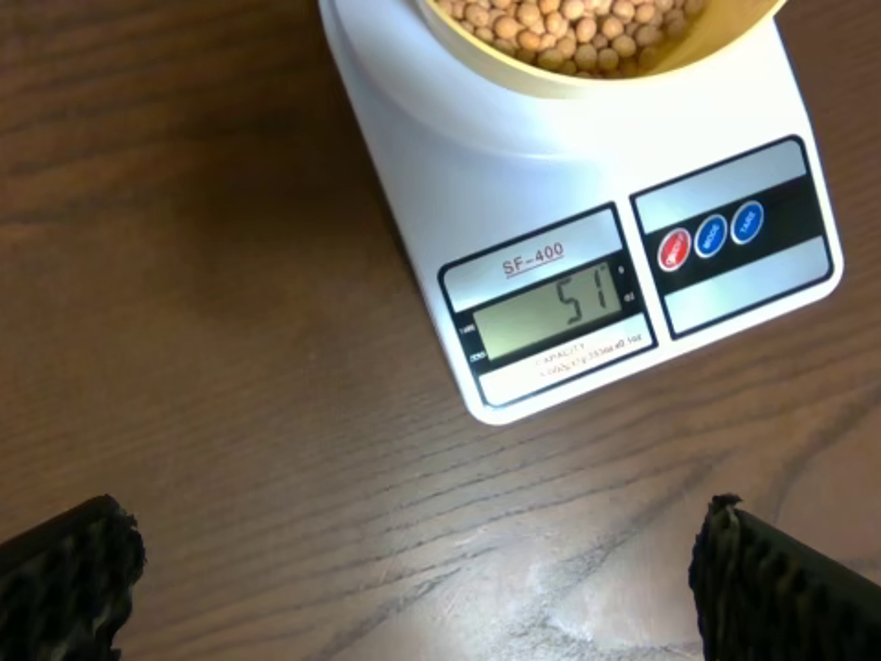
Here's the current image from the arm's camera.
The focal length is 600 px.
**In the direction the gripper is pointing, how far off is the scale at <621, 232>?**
about 0.134 m

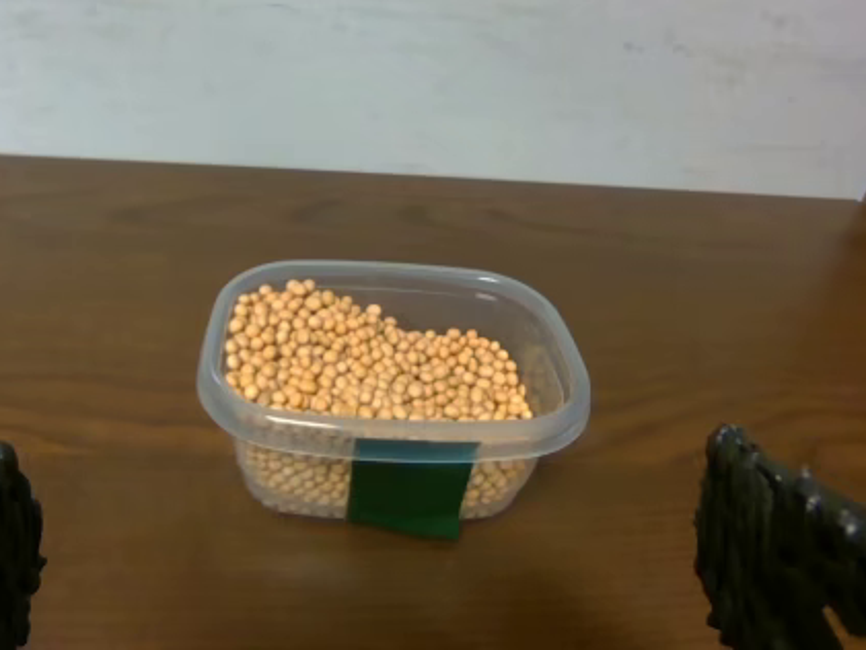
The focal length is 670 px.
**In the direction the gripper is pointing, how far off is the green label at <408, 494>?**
about 0.139 m

